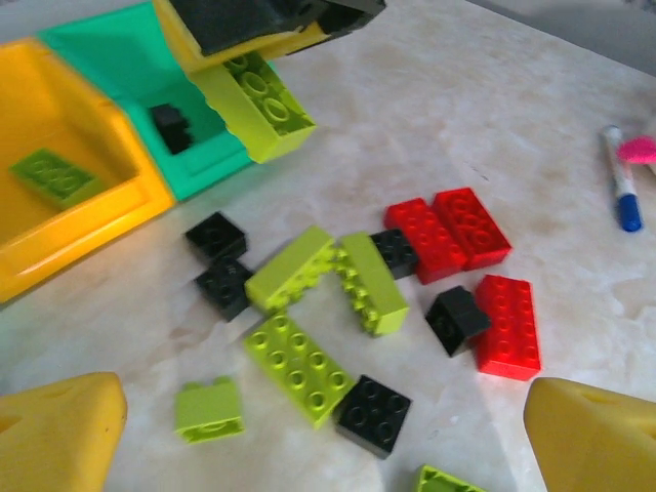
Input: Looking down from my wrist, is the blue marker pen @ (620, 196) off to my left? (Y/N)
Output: N.
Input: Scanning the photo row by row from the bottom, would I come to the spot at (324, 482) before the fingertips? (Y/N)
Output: Y.
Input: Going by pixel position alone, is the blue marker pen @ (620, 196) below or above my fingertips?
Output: Above.
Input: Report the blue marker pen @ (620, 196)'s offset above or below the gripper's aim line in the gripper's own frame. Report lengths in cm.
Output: 3.8 cm down.
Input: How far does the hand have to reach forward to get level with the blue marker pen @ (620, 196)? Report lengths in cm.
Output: 26.3 cm.
